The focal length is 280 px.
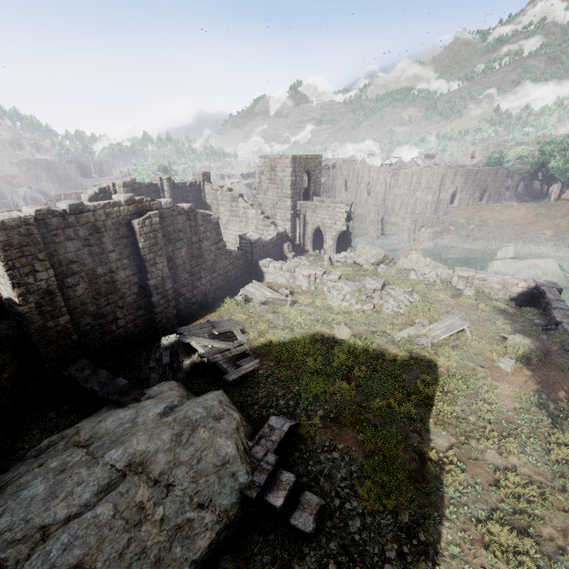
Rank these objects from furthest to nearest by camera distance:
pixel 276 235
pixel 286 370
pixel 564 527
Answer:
pixel 276 235, pixel 286 370, pixel 564 527

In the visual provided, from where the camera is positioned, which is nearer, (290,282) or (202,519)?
(202,519)

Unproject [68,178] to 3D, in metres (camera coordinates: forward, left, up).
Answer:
(73.19, 55.46, 27.33)

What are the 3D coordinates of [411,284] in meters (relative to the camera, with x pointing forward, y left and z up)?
(20.78, -9.25, -0.03)

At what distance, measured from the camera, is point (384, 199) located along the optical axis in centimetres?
5475

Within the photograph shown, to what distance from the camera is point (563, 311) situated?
1542 centimetres

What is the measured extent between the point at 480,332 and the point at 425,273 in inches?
383

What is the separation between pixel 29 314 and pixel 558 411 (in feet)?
63.0

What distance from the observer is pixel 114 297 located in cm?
1349

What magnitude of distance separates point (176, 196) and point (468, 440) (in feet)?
89.3

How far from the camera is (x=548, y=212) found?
39969 millimetres

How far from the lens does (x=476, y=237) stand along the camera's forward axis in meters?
40.2

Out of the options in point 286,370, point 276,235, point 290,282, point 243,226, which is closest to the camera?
point 286,370

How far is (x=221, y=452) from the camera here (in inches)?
302

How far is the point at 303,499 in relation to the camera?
752cm

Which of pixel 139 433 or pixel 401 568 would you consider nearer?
pixel 401 568

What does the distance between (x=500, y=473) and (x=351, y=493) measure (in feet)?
14.2

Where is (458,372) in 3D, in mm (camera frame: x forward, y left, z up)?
(11188, -6835, -3479)

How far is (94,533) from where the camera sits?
6152 millimetres

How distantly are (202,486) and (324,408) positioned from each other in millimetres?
5030

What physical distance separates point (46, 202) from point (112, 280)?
2973cm

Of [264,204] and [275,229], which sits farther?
[264,204]

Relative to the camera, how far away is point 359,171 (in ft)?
198
